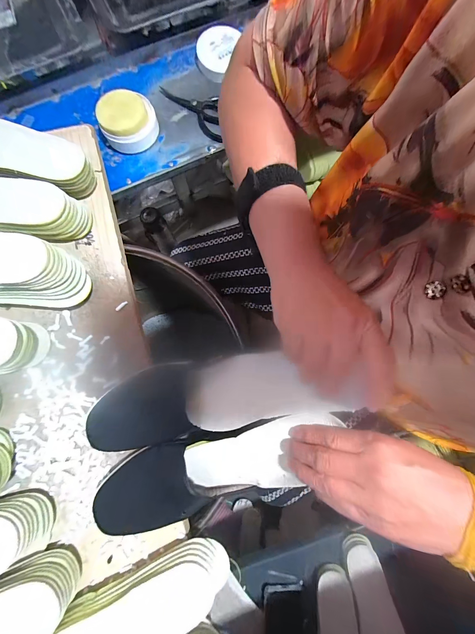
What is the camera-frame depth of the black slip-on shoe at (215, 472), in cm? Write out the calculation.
Edge pixels: (98, 490), (344, 425)
Real size across the view ≈ 29.9 cm
Size in pixels = √((344 − 98)² + (490 − 425)²) = 254 px
Focal length ≈ 240 px
Distance from the camera = focal length × real size / size in pixels = 240 × 29.9 / 254 = 28.3 cm
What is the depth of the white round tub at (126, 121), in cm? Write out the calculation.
Edge pixels: (126, 89), (126, 154)
Real size across the view ≈ 12.0 cm
Size in pixels = 154 − 89 = 65 px
Distance from the camera = focal length × real size / size in pixels = 240 × 12.0 / 65 = 44.3 cm
